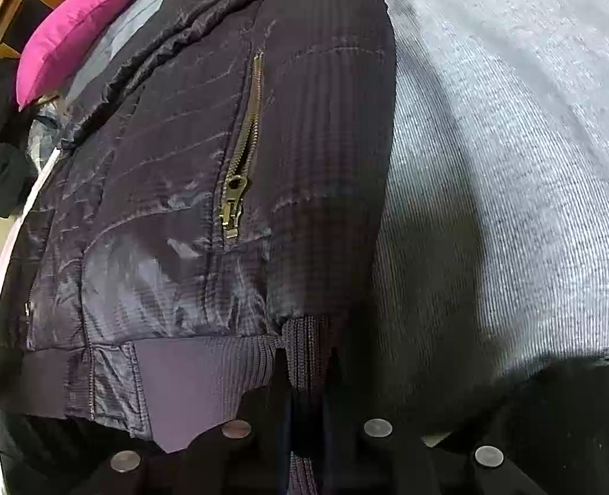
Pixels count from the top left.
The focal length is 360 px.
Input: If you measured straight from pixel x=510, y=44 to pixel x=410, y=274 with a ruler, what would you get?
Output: approx 13 centimeters
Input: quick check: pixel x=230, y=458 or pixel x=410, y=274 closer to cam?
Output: Pixel x=230, y=458 is closer to the camera.
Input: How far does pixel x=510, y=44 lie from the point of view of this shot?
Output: Depth: 14 centimeters.
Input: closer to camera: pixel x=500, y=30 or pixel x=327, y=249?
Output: Pixel x=327, y=249 is closer to the camera.
